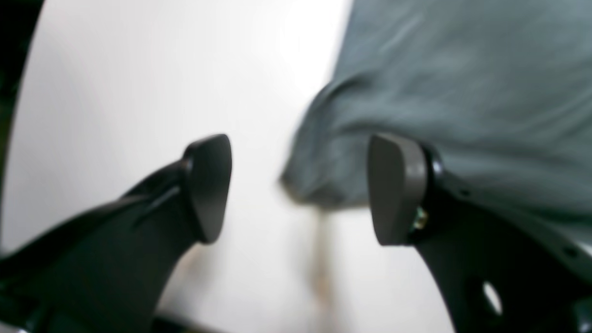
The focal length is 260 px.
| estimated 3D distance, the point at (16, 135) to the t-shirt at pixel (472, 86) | 35cm |
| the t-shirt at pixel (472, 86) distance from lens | 17cm |
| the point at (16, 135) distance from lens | 21cm |
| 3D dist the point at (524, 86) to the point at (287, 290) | 21cm |
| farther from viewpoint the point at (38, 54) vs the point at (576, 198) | the point at (38, 54) |
